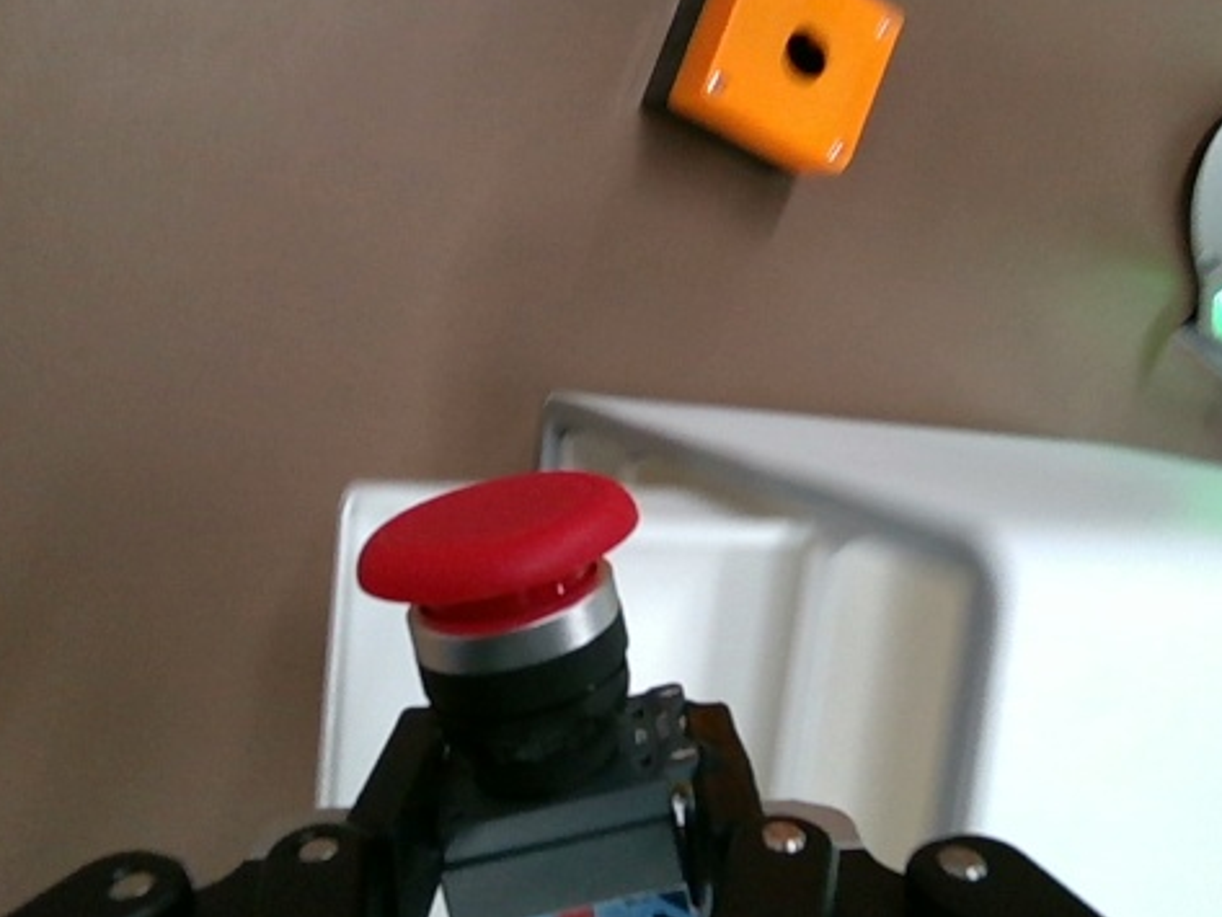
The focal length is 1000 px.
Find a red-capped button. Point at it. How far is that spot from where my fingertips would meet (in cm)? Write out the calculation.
Where the fingertips would meet: pixel (565, 755), depth ≈ 16.4 cm
Red-capped button: pixel (502, 554), depth ≈ 13.2 cm
Forward = object depth − fingertip depth = 13.2 − 16.4 = -3.2 cm
Right of the fingertips ≈ -0.6 cm
Down from the fingertips ≈ -3.8 cm
Straight-line distance = √(forward² + right² + down²) = √((-3.2)² + (-0.6)² + (-3.8)²) = 5.0 cm
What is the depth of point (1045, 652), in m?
0.200
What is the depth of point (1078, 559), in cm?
20.5
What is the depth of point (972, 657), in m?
0.201
